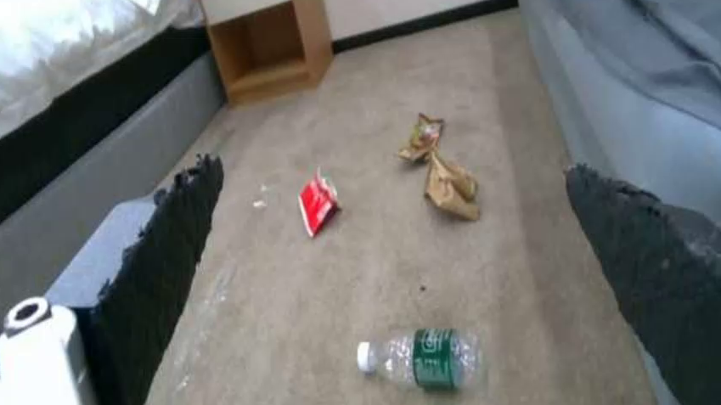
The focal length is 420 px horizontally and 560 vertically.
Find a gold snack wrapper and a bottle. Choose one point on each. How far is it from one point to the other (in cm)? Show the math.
Gold snack wrapper: at (452, 186), depth: about 85.2 cm
Bottle: at (421, 357), depth: about 57.7 cm
Gap across the image: about 20.2 cm
Depth gap = 85.2 - 57.7 = 27.5 cm
Total distance = sqrt(gap across the image^2 + depth gap^2) = sqrt(20.2^2 + 27.5^2) = 34.1 cm
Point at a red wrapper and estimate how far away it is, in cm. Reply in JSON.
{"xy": [319, 196], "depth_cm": 100.2}
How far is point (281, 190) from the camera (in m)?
1.144
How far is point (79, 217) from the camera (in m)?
1.116
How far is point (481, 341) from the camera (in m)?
0.640
